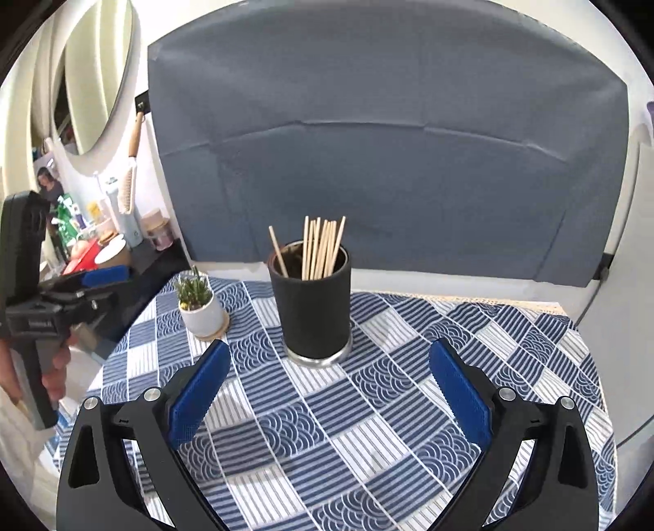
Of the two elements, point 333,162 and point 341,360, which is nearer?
point 341,360

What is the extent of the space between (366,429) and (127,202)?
64.0cm

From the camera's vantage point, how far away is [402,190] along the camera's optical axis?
43.3 cm

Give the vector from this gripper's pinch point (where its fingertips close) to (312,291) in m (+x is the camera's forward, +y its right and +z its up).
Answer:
(0.161, -0.017, 0.014)

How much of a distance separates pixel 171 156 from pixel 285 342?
497mm

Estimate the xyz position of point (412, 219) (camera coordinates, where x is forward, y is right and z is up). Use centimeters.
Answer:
(46.3, 16.7, 10.2)

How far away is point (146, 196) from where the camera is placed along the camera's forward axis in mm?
545

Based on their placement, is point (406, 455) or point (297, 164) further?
point (297, 164)

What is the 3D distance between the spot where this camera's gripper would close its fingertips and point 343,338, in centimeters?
25.2

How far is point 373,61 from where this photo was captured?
0.30m

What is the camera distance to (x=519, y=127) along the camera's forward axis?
0.984ft

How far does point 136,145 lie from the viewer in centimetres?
41.2

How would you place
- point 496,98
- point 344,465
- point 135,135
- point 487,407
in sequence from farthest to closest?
point 135,135
point 496,98
point 344,465
point 487,407

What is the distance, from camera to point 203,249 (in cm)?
61.3

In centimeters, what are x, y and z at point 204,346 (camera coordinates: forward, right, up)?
(40.3, -21.9, -13.5)

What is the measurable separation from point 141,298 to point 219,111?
45.4 centimetres

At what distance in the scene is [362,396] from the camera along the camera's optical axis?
1.063 ft

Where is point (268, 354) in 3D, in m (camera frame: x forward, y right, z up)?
(0.387, -0.094, -0.134)

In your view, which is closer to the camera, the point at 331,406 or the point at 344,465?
the point at 344,465

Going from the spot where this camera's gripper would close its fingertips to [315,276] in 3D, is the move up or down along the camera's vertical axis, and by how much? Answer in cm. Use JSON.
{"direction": "up", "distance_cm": 3.0}

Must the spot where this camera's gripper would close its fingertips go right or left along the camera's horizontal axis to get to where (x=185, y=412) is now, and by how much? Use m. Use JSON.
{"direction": "left", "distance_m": 0.049}

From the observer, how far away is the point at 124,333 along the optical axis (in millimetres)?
424

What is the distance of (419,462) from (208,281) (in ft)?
1.80

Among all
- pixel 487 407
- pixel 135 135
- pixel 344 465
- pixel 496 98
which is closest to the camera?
pixel 487 407

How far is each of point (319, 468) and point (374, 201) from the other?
17.51 inches

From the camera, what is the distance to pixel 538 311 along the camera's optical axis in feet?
1.30

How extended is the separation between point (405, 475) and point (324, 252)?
32.1 centimetres
